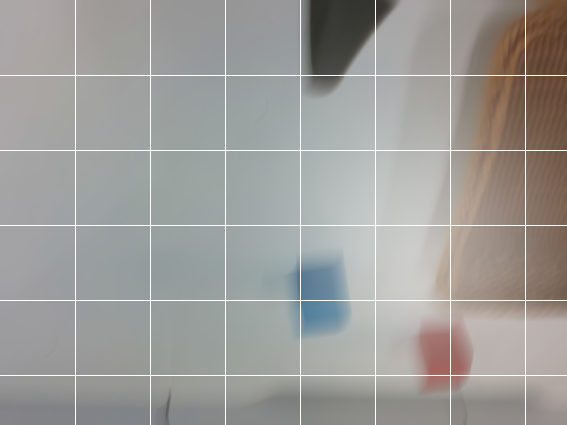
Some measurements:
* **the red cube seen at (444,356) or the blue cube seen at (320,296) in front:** blue cube
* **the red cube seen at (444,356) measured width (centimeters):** 5.8
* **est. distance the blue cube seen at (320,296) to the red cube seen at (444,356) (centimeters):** 18.9
